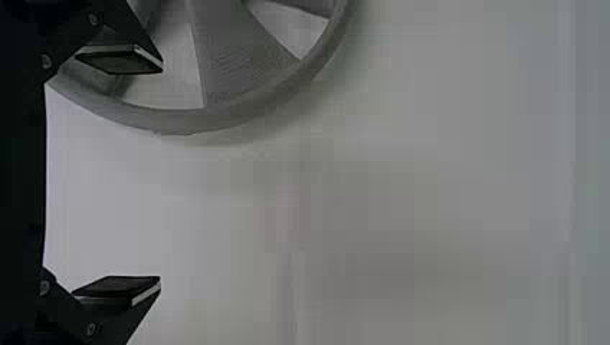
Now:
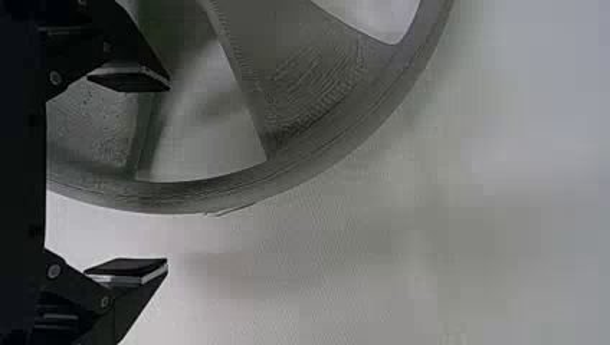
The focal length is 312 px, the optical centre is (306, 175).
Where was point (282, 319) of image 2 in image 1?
[192, 212]
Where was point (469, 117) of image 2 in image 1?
[345, 113]
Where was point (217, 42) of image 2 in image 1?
[192, 19]
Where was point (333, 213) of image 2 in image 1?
[243, 152]
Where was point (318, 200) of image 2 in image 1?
[235, 141]
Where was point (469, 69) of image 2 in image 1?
[353, 83]
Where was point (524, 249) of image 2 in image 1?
[356, 202]
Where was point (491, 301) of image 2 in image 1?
[328, 229]
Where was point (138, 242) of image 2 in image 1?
[104, 140]
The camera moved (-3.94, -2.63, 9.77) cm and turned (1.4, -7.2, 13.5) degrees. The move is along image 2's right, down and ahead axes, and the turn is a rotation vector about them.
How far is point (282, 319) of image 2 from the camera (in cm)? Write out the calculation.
Same point in image 1: (192, 212)
Lens distortion: small
With the camera's turn undone = (192, 212) rotated by (-1.4, 7.2, -13.5) degrees = (246, 239)
Parallax in y = 239 - 319 = -80 px
Pixels from centre = 239 - 175 = 64 px
Depth = (focal length * move down - pixels from centre * move ahead) / parallax = (312 * (-2.63) - 64 * 9.77) / (-80) = (-820.56 - 625.28) / (-80) = -1445.84 / (-80) = 18.1 cm
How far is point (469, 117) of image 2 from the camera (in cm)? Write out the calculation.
Same point in image 1: (345, 113)
Lens distortion: small
With the camera's turn undone = (345, 113) rotated by (-1.4, 7.2, -13.5) degrees = (370, 107)
Parallax in x = 370 - 469 = -99 px
Pixels from centre = 370 - 306 = 64 px
Depth = (focal length * move right - pixels from centre * move ahead) / parallax = (312 * (-3.94) - 64 * 9.77) / (-99) = (-1229.28 - 625.28) / (-99) = -1854.56 / (-99) = 18.7 cm
